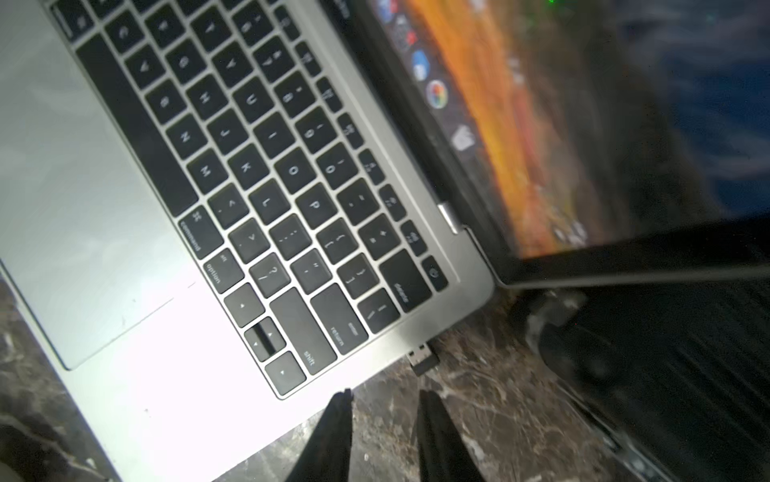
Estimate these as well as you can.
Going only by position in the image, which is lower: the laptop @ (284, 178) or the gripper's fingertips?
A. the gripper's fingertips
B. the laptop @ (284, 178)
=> A
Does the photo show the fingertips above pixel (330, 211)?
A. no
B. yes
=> A
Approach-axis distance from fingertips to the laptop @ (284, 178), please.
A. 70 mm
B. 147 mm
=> A
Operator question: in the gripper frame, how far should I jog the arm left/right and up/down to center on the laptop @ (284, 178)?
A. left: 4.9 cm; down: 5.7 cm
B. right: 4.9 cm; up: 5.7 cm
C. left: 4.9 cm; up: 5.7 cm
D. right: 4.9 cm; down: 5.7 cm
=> C
